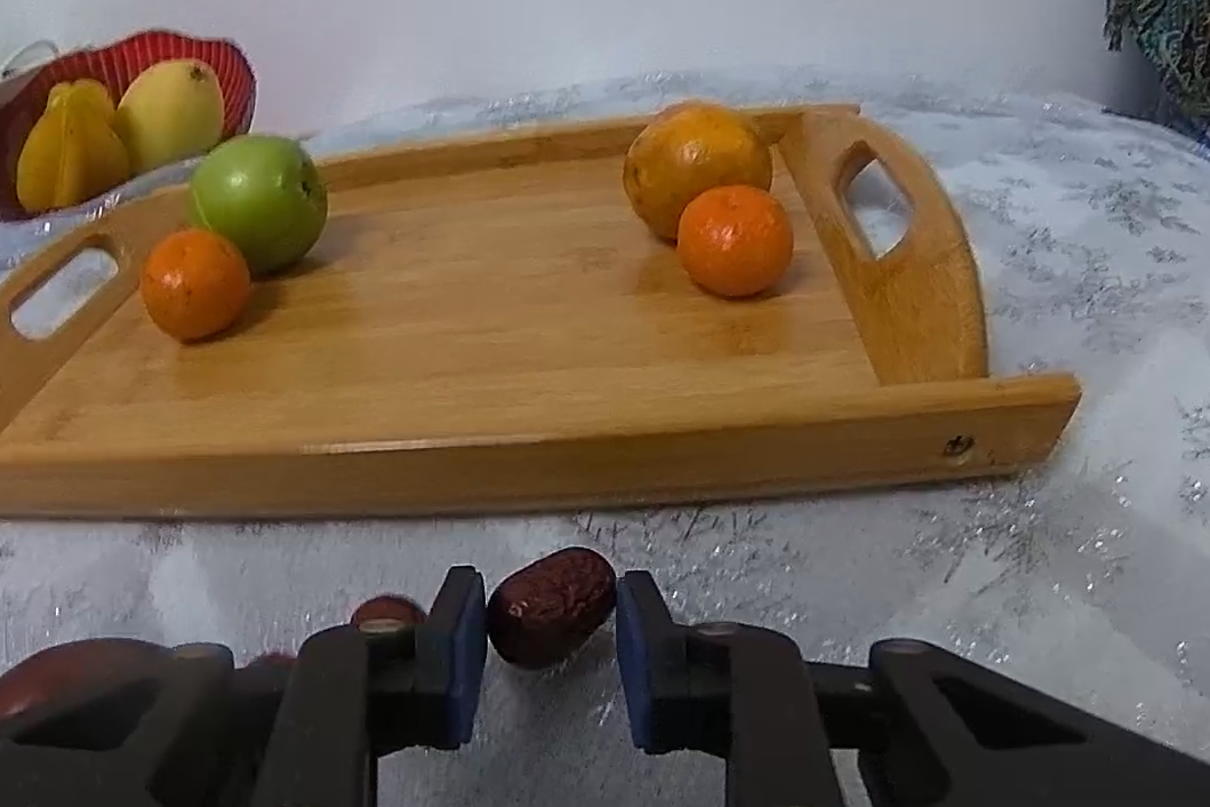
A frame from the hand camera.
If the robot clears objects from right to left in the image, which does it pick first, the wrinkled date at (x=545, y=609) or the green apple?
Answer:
the wrinkled date
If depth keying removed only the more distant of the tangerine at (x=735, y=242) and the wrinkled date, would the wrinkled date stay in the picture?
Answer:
yes
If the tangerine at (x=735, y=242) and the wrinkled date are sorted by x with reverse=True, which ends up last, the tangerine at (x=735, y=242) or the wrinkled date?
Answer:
the wrinkled date
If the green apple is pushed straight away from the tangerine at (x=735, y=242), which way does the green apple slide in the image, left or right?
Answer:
left
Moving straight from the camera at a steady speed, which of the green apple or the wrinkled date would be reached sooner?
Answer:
the wrinkled date
